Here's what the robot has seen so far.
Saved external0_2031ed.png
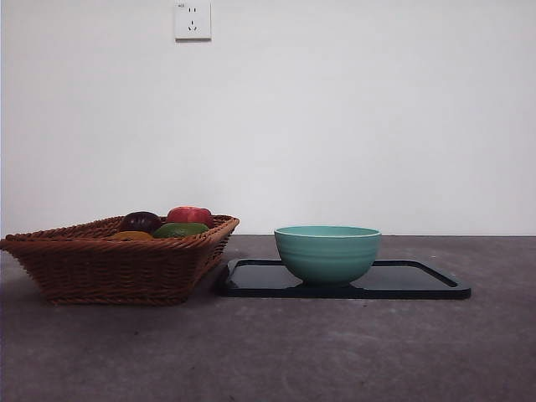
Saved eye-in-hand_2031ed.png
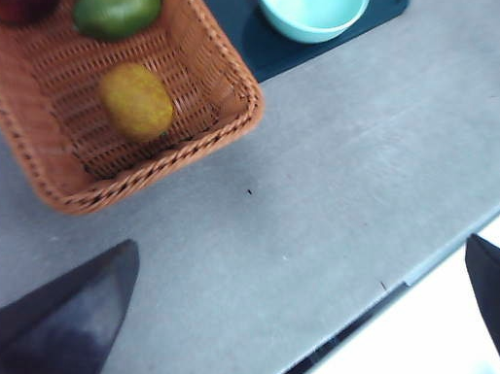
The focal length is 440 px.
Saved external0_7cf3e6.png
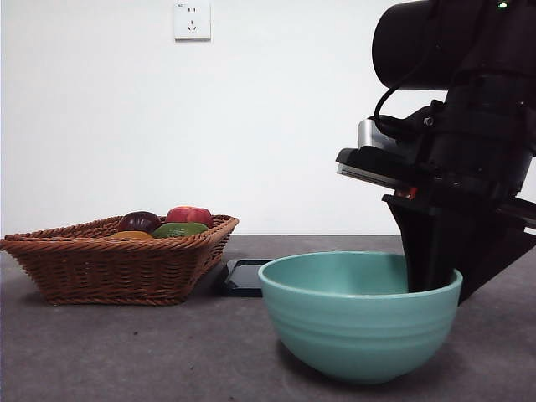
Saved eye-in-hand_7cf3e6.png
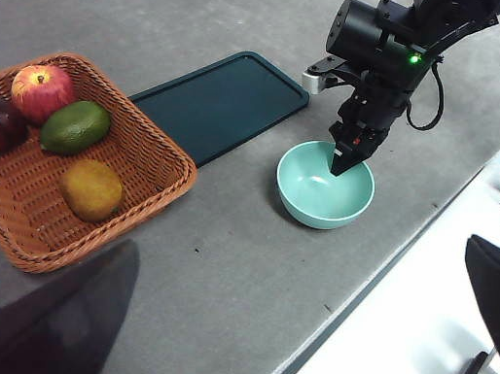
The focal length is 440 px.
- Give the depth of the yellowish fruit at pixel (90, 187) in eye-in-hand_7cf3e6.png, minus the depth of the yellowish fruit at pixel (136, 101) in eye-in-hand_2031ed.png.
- 4 inches
